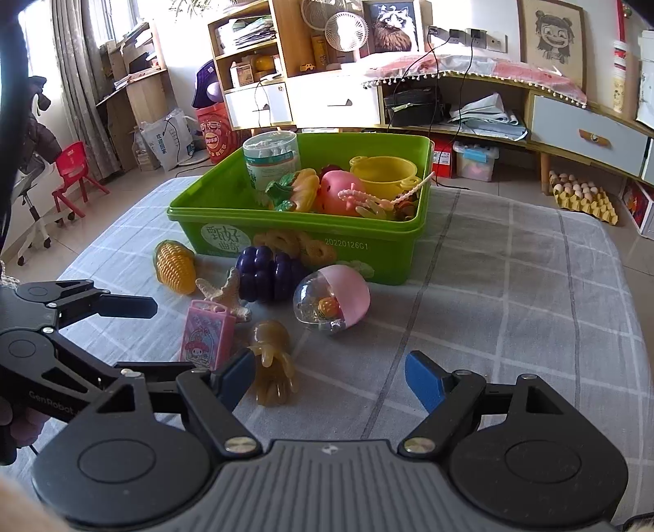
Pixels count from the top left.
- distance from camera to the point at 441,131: 948 millimeters.
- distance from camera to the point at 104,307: 195 millimeters.
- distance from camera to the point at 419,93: 886 millimeters.
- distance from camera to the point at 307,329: 238 millimeters.
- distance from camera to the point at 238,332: 242 millimeters.
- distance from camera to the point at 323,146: 388 millimeters.
